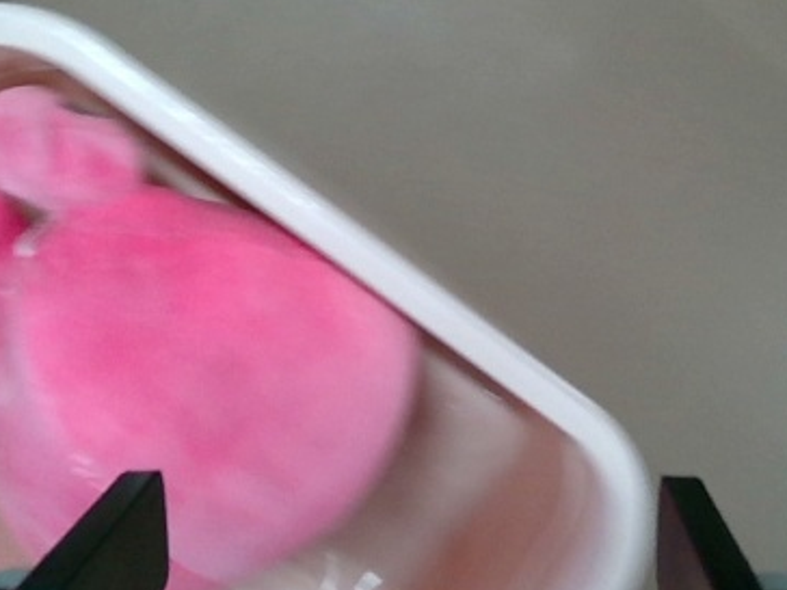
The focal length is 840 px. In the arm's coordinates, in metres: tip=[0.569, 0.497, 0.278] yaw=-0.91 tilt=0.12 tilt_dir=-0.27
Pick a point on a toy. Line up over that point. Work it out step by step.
Toy: pixel (171, 336)
Where the gripper would land: (404, 326)
Error right in the image ≈ -0.086 m
Error up in the image ≈ 0.002 m
Image right, in the arm's axes = (cos(yaw), sin(yaw)) = (cos(-0.91), sin(-0.91)) = (0.614, -0.790)
Image up, in the arm's axes = (-sin(yaw), cos(yaw)) = (0.790, 0.614)
Move = error right × image right + error up × image up = -0.086 × (0.614, -0.790) + 0.002 × (0.790, 0.614) = (-0.051, 0.069) m
New position = tip + move = (0.569, 0.497) + (-0.051, 0.069) = (0.518, 0.566) m
Length of the move = √((-0.051)² + 0.069²) = 0.086 m
Lined up already (within 0.02 m)? 0.086 ≥ 0.02, so no
